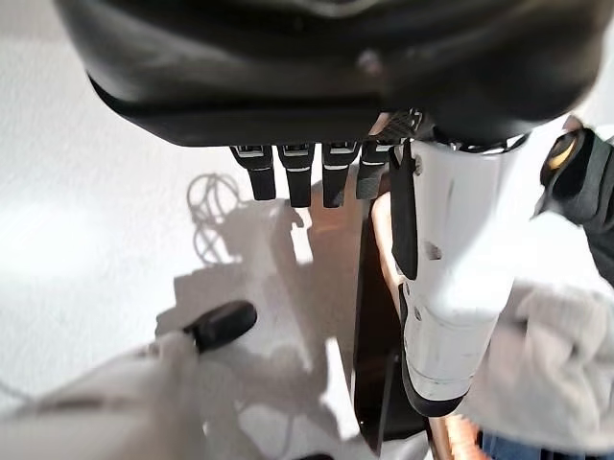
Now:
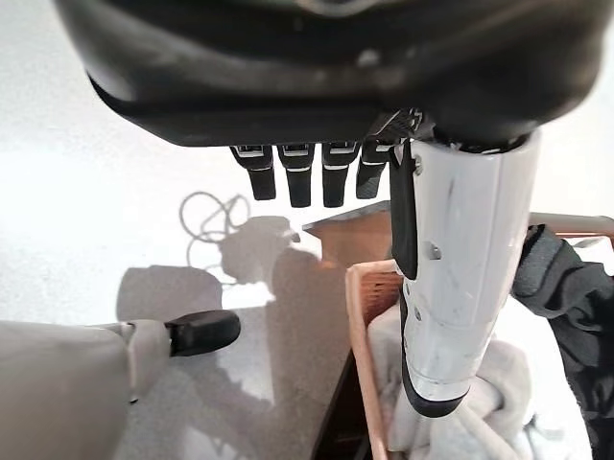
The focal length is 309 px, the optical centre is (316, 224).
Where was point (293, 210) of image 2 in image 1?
hidden
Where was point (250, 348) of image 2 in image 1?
[271, 324]
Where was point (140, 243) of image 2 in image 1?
[137, 262]
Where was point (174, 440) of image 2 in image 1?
[229, 421]
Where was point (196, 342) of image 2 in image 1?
[218, 335]
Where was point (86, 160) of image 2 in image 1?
[55, 199]
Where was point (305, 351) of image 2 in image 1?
[321, 312]
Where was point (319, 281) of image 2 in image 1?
[317, 246]
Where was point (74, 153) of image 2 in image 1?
[41, 196]
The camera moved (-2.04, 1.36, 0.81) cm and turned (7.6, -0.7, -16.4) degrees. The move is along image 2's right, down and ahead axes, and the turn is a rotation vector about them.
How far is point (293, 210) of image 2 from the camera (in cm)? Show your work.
In image 1: hidden, so can't triangulate
Depth by eye ≈ 57.2 cm
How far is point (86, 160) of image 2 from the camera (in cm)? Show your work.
In image 1: (55, 199)
Lens distortion: small
Corrected for the turn = (55, 199) rotated by (-7.6, 0.7, 16.4) degrees = (77, 169)
Disparity in x = 77 − 86 = -9 px, too small to triangulate
Depth by eye ≈ 49.6 cm
